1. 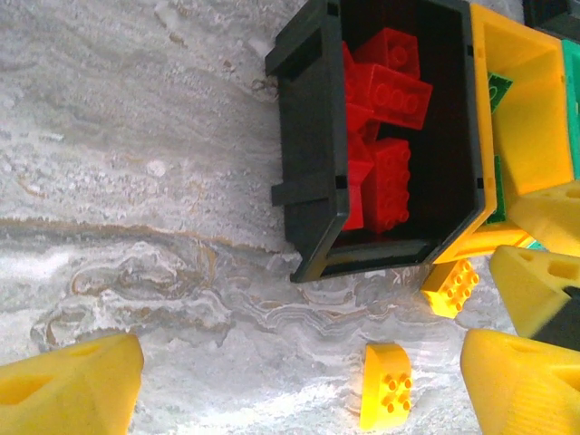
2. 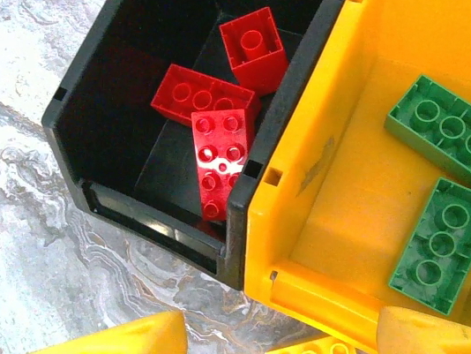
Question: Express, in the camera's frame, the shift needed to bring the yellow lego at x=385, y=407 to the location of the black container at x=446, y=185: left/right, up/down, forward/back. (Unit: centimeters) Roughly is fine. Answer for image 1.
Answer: Right: 4 cm, up: 16 cm and back: 1 cm

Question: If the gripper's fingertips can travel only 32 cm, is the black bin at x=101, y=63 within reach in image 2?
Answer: Yes

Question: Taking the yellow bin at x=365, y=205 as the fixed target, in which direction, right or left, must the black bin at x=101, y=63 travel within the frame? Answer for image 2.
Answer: Right

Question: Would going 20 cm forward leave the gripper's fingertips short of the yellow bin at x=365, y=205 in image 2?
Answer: No

